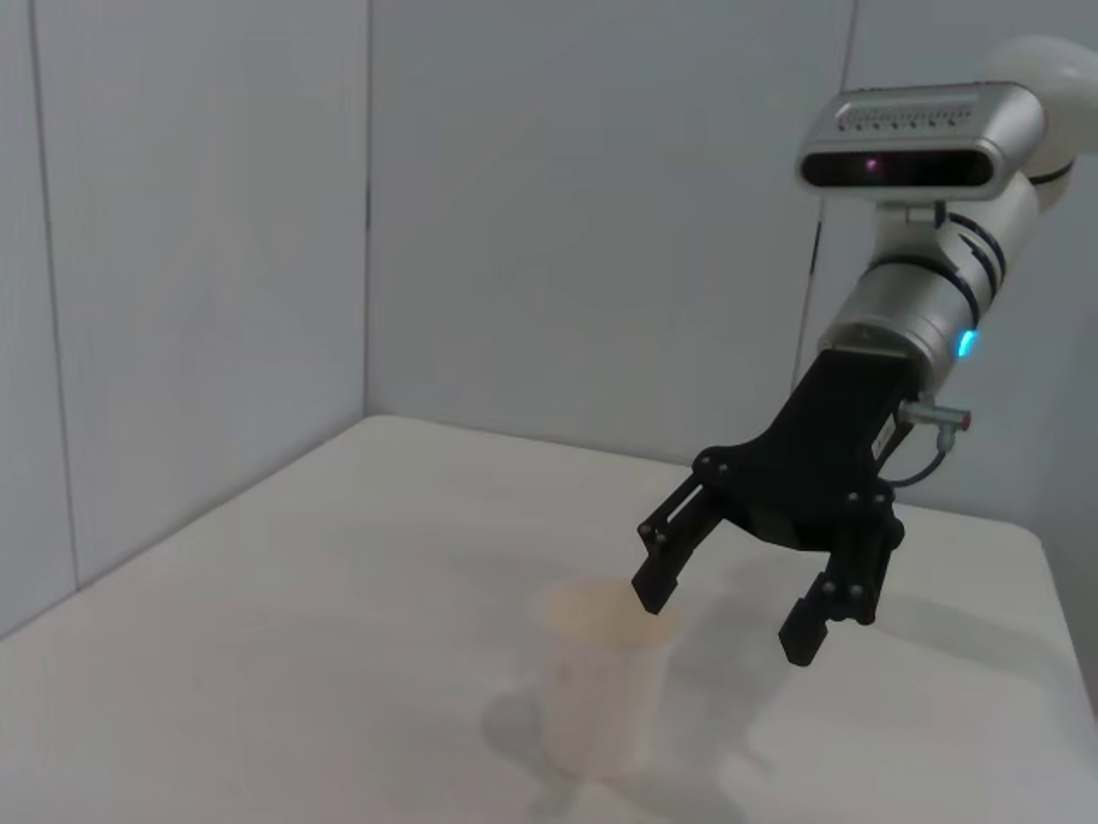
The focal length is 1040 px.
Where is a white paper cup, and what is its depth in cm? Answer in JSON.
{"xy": [608, 651], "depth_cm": 48.4}
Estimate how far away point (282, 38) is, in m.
0.765
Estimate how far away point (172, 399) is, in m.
0.708
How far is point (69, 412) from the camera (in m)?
0.617
